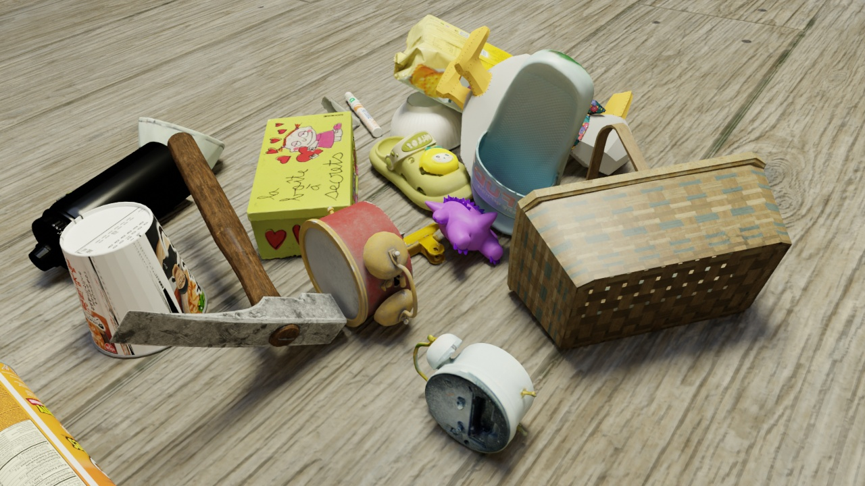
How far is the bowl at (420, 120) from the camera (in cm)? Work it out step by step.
Edges: (393, 116), (460, 132)
Physical span parallel to the image plane ≈ 10.4 cm
Apparent span = √((460 − 393)² + (132 − 116)²) = 69 px
Focal length ≈ 620 px
Distance = focal length × physical span / apparent span = 620 × 10.4 / 69 = 93.4 cm
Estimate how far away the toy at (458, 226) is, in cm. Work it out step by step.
Edges: (424, 201), (498, 261)
Physical span parallel to the image plane ≈ 10.9 cm
Apparent span = √((498 − 424)² + (261 − 201)²) = 95 px
Distance = focal length × physical span / apparent span = 620 × 10.9 / 95 = 71.1 cm
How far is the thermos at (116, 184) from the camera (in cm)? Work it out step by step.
Edges: (30, 259), (177, 166)
Physical span parallel to the image plane ≈ 21.4 cm
Apparent span = √((177 − 30)² + (259 − 166)²) = 174 px
Distance = focal length × physical span / apparent span = 620 × 21.4 / 174 = 76.3 cm
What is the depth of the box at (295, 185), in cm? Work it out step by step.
Edges: (298, 116), (298, 256)
Physical span parallel to the image plane ≈ 18.0 cm
Apparent span = 256 − 116 = 140 px
Distance = focal length × physical span / apparent span = 620 × 18.0 / 140 = 79.7 cm
